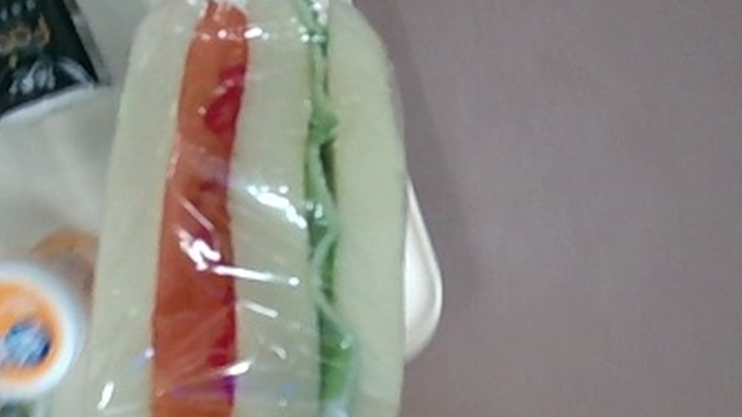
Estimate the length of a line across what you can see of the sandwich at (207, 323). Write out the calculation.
Actual size: about 4.8 cm
Edges: (90, 320), (401, 328)
Apparent size = sqrt((401 - 90)^2 + (328 - 320)^2) = 311 px
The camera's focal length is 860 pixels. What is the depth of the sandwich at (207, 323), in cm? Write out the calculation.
Distance from the camera = focal length * actual size / apparent size = 860 * 4.8 / 311 = 13.3 cm
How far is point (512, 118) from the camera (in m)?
0.403
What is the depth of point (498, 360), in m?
0.424
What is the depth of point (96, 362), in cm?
12.9
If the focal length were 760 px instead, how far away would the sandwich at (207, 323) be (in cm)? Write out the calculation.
Distance from the camera = focal length * actual size / apparent size = 760 * 4.8 / 311 = 11.7 cm
